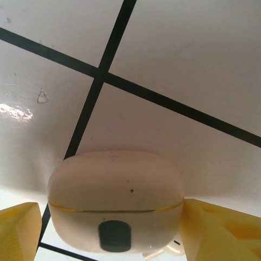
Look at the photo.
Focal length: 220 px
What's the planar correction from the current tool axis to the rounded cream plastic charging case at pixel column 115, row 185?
Right: 2 millimeters / up: 22 millimeters

